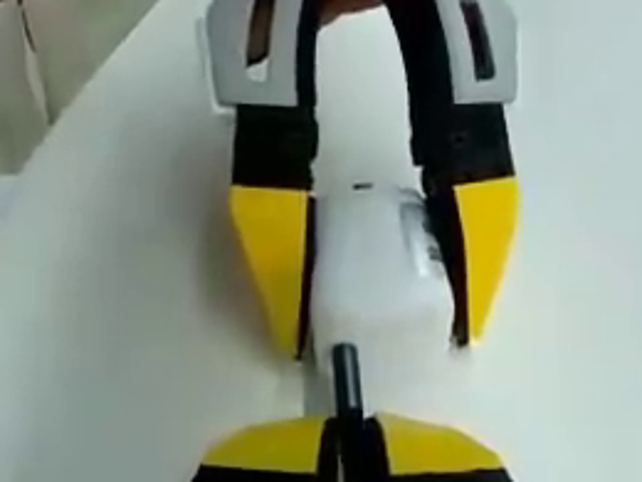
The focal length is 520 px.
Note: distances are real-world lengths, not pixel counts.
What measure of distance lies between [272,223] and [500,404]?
0.263ft

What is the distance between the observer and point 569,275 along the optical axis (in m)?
0.171

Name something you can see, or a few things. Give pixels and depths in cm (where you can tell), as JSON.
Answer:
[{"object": "black cable", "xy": [346, 394]}, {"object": "adapter", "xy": [371, 270], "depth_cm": 13.5}]

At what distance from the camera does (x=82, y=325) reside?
0.534 feet

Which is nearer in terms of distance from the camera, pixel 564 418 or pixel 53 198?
pixel 564 418

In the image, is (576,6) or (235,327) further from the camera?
(576,6)

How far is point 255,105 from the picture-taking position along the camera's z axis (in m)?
0.133

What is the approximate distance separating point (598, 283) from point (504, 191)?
0.204 ft

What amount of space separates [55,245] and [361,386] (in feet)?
0.443

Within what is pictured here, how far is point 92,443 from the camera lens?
130mm

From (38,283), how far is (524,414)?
172mm

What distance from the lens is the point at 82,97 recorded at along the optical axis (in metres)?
0.302

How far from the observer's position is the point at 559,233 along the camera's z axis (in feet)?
0.616

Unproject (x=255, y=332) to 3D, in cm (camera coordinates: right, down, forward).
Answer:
(-2.0, 2.9, 16.1)

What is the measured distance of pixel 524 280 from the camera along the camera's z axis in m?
0.171

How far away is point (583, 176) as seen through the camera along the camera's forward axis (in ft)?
0.710

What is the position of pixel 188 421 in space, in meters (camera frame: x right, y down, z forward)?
(-0.037, 0.050, 0.136)

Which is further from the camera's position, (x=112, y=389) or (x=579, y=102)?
(x=579, y=102)
